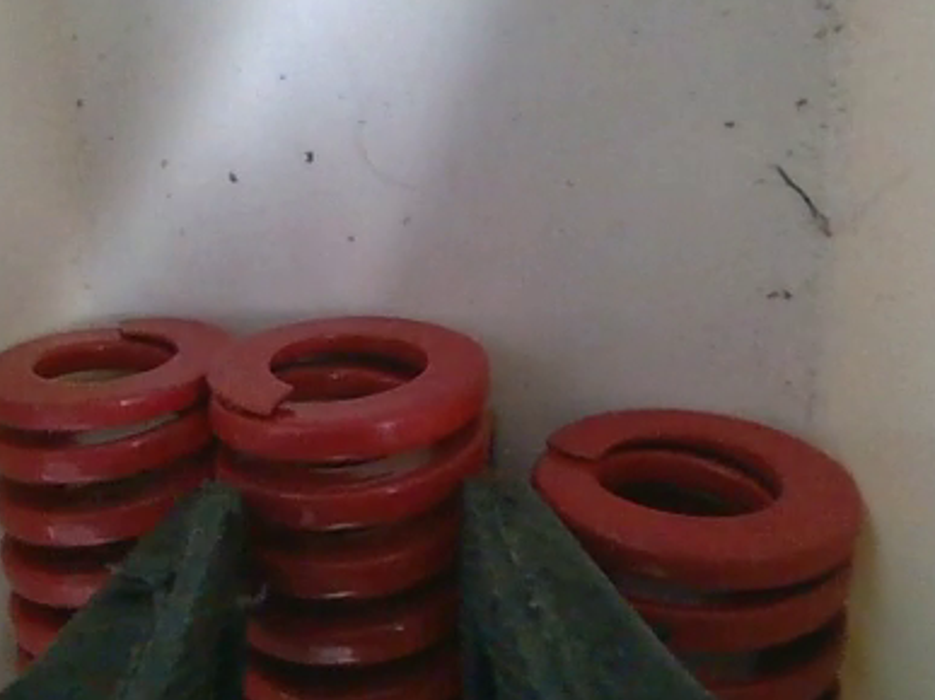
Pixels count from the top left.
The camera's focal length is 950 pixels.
Q: where's the red spring @ 97,440 from the tool tip, lateral vertical and depth
(in cm) Format: JSON Count right and up and forward as positive.
A: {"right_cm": -3, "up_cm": 1, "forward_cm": 1}
